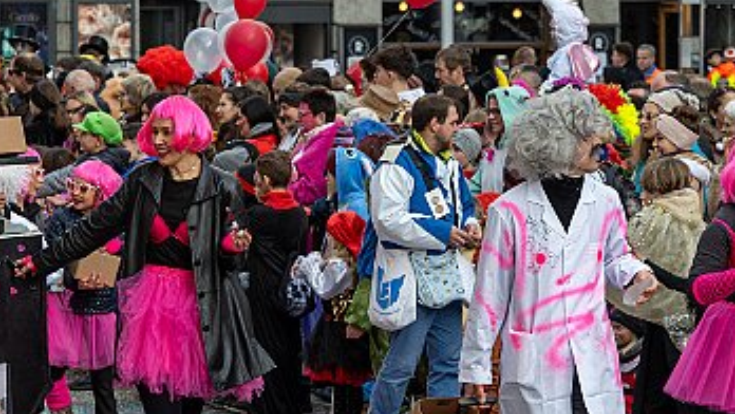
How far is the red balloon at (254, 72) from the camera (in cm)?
2185.9
